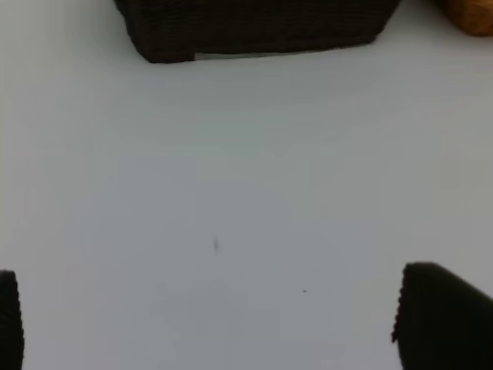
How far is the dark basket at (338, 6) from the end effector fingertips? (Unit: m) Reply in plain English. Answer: 0.424 meters, roughly.
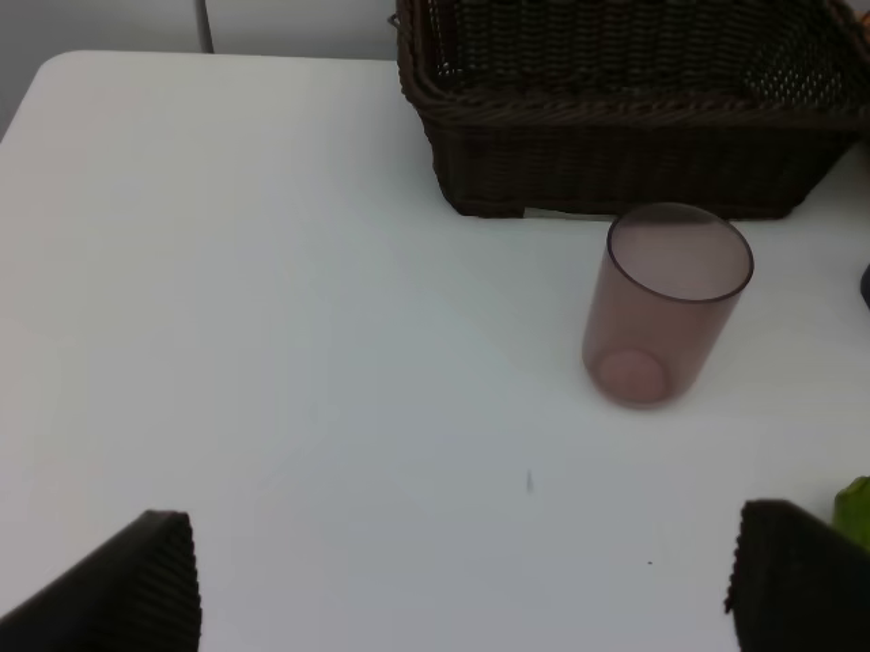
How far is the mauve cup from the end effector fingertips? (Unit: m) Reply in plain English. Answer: 0.327 meters, roughly.
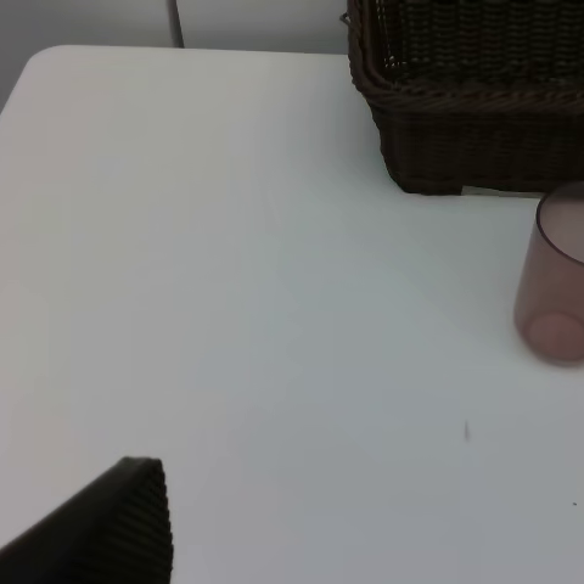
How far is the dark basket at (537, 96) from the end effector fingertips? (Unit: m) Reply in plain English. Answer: 0.379 meters, roughly.
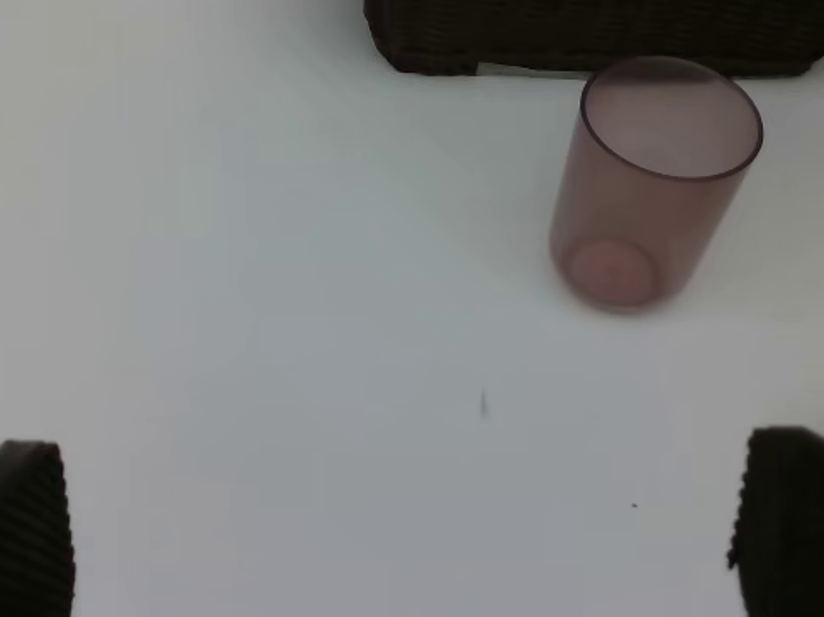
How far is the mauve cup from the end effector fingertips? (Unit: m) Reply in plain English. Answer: 0.327 meters, roughly.
